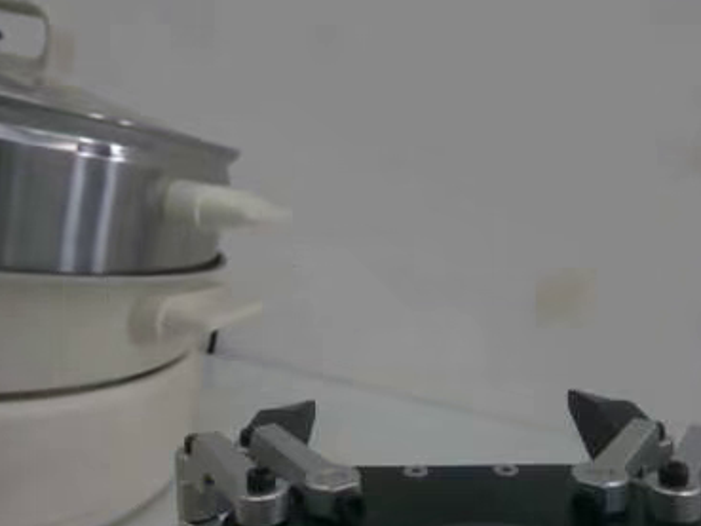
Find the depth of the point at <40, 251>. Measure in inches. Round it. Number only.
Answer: 11
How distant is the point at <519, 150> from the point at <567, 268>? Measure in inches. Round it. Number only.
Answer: 5
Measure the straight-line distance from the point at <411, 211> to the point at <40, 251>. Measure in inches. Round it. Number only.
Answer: 17
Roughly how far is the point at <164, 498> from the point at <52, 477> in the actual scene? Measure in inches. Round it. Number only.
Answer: 4
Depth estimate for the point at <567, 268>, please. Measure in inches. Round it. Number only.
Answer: 25
